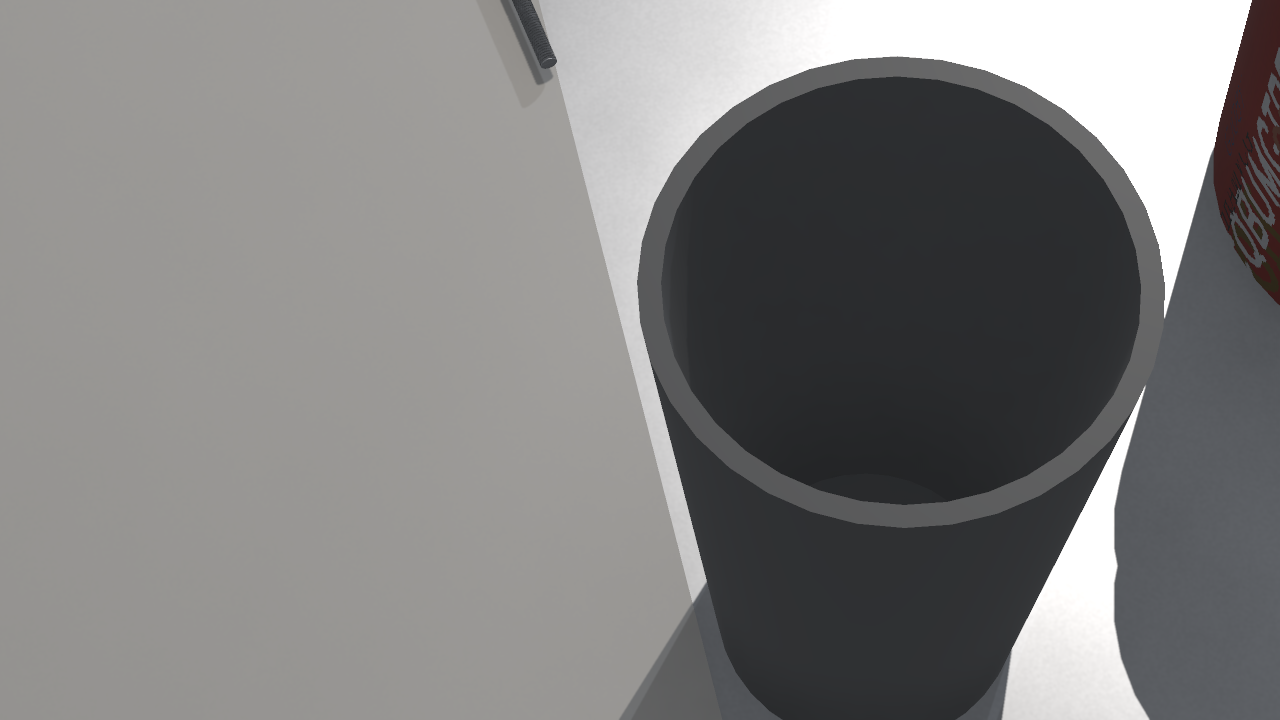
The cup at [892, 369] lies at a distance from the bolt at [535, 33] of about 9.9 cm.
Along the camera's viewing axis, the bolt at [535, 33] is 56.1 cm out.
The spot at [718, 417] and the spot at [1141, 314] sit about 8.0 cm from each other.
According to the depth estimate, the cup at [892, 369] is 49.9 cm from the camera.
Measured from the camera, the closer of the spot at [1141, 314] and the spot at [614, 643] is the spot at [1141, 314].
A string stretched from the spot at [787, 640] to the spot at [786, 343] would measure 4.4 cm.
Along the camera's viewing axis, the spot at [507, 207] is 55.2 cm out.
